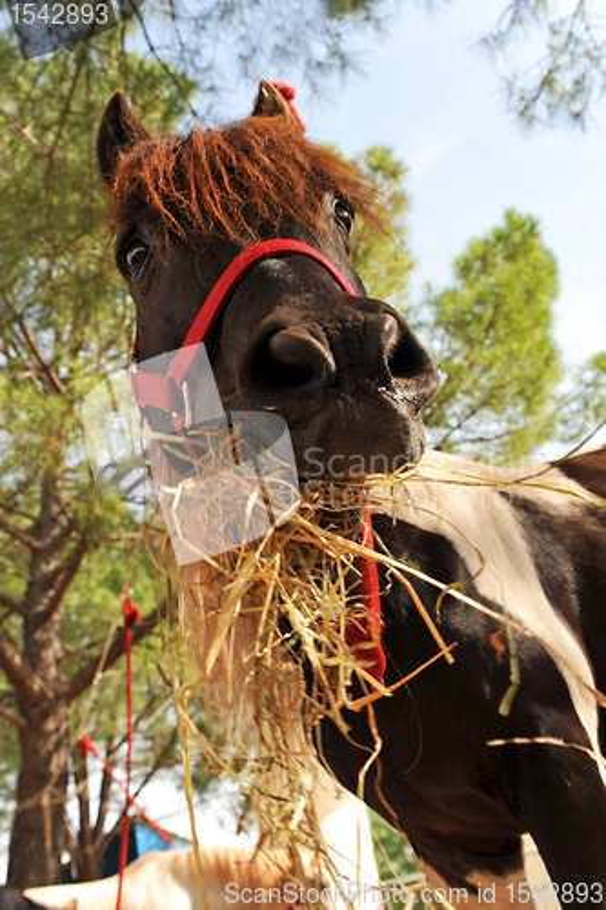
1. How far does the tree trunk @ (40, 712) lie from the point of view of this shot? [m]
Around 4.563 metres.
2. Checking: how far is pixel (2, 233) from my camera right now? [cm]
Roughly 417.1 centimetres from the viewpoint.
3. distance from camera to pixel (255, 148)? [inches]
Pixel (255, 148) sits about 62.8 inches away.
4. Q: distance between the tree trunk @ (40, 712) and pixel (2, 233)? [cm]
221.8 centimetres or so.
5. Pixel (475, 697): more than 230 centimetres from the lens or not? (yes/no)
no
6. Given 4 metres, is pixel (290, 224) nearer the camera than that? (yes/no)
yes
